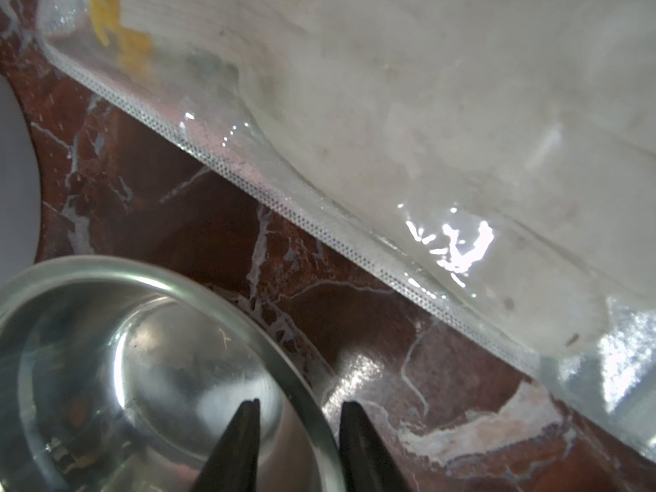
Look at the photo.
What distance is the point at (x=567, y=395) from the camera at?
about 113 mm
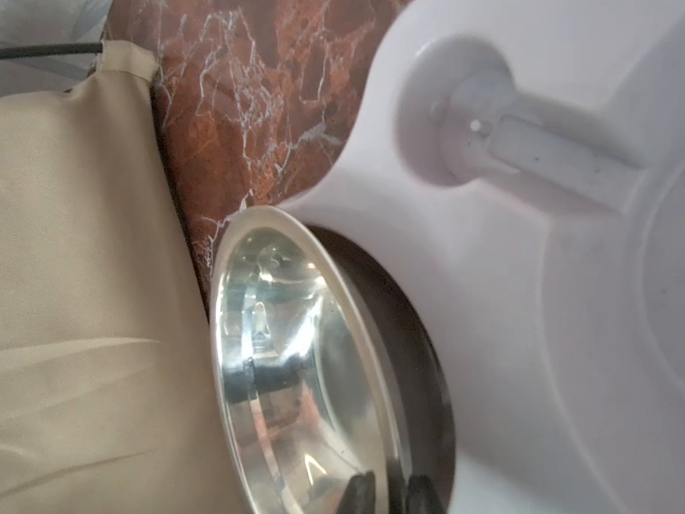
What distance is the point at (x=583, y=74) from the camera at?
about 73 mm
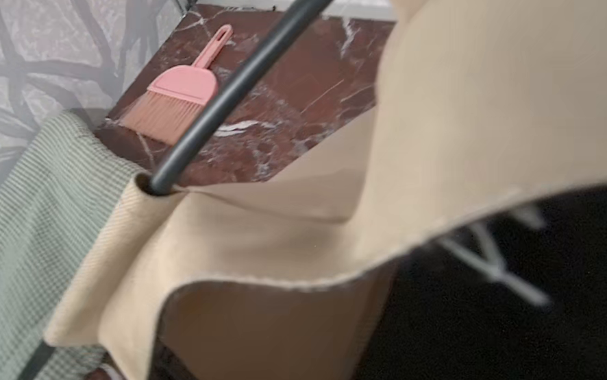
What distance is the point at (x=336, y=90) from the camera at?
about 538 mm
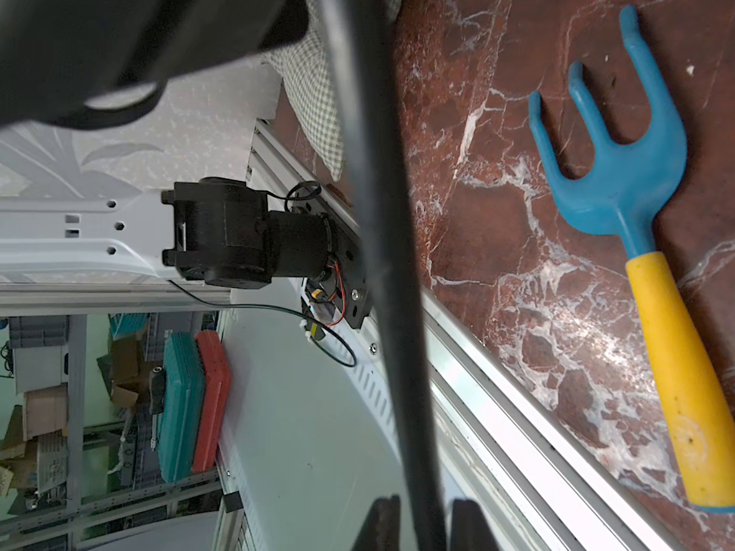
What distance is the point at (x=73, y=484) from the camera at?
about 2401 mm
